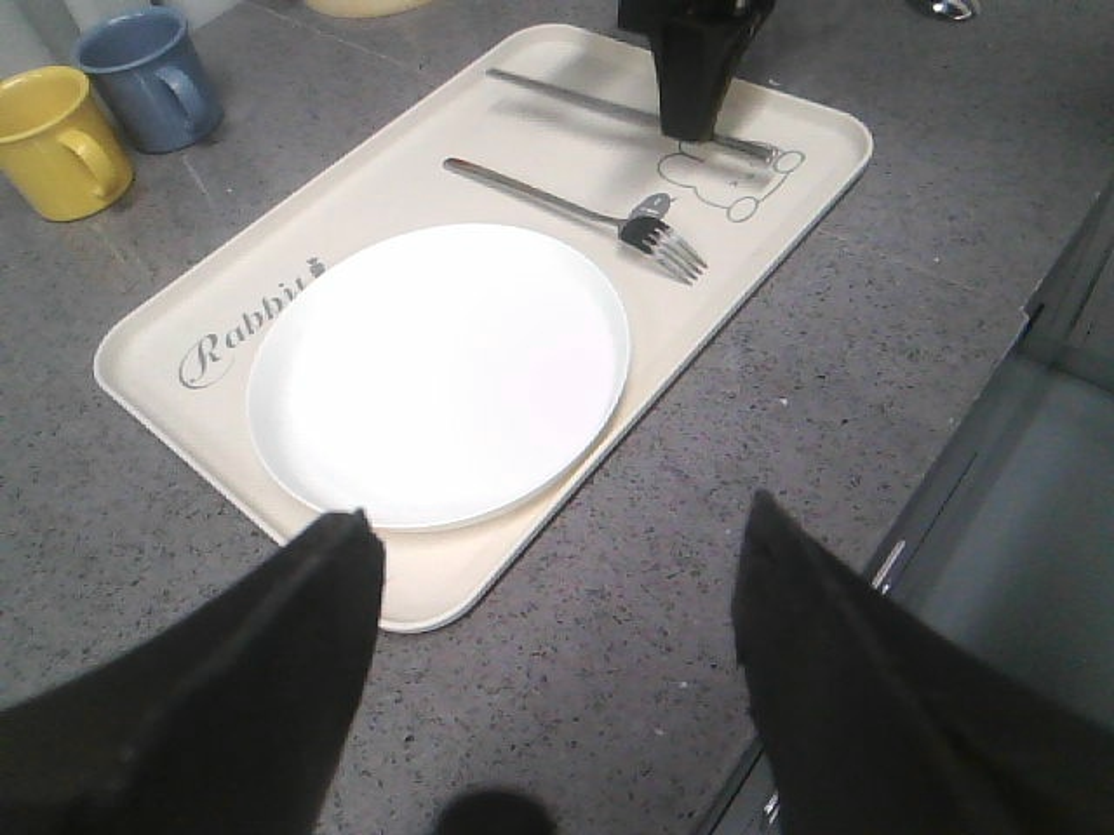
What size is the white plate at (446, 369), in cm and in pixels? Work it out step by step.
Actual size ≈ 18.1 cm
Edges: (249, 425), (627, 330)
Apparent size = √((627 − 249)² + (425 − 330)²) = 390 px
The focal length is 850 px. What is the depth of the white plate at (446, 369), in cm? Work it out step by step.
Distance = focal length × actual size / apparent size = 850 × 18.1 / 390 = 39.4 cm
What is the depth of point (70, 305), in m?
0.497
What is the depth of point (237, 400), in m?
0.430
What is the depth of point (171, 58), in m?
0.534
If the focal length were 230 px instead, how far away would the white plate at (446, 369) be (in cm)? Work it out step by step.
Distance = focal length × actual size / apparent size = 230 × 18.1 / 390 = 10.7 cm
